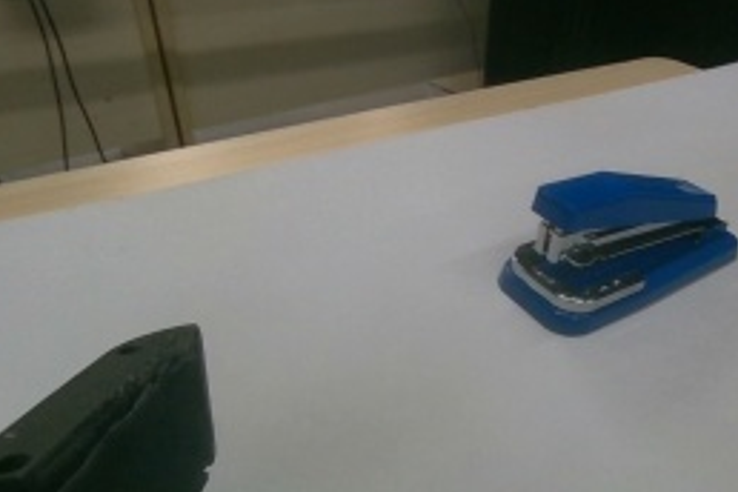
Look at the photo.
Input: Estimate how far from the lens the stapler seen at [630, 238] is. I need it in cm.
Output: It's 30.1 cm away.
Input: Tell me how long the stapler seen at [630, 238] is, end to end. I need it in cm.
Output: close to 11.4 cm
